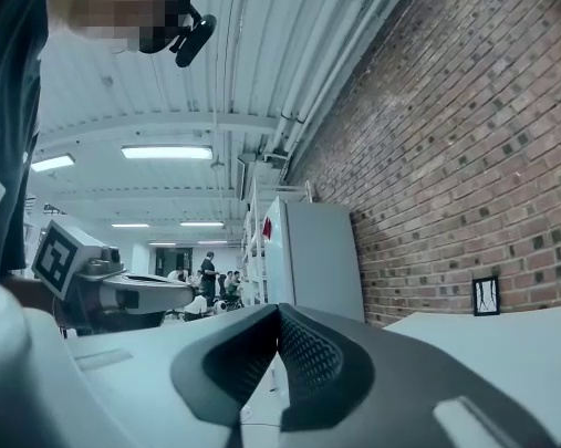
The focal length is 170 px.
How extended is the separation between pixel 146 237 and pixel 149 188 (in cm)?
147.4

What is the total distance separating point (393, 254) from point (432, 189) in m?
0.436

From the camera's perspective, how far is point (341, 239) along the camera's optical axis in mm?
1123

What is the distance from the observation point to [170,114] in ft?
5.373

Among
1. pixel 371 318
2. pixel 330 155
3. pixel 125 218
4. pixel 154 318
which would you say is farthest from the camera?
pixel 125 218

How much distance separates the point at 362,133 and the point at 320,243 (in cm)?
88.7

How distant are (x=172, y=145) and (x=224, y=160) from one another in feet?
3.373

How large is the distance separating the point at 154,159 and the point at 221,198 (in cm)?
151.5

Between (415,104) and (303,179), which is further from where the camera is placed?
(303,179)

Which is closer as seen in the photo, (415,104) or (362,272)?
(415,104)

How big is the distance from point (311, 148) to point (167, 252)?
411.1cm

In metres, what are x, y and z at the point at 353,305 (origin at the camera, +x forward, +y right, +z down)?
(1.001, 0.490, 0.548)

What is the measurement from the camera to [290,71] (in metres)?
1.382

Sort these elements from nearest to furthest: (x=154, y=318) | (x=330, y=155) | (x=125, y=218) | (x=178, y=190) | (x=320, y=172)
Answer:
(x=154, y=318), (x=330, y=155), (x=320, y=172), (x=178, y=190), (x=125, y=218)

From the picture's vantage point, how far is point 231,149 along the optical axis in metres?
2.471

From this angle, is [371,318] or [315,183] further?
[315,183]

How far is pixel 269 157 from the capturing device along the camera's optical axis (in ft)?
7.565

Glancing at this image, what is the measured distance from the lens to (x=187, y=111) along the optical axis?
5.613 feet

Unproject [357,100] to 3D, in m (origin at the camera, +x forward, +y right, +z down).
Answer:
(1.084, 0.616, -0.988)

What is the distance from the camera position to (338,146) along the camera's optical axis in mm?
1410

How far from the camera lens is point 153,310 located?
5.35 inches

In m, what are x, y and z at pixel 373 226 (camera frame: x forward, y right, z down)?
(1.057, 0.636, 0.014)

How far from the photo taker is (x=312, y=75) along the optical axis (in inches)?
48.38
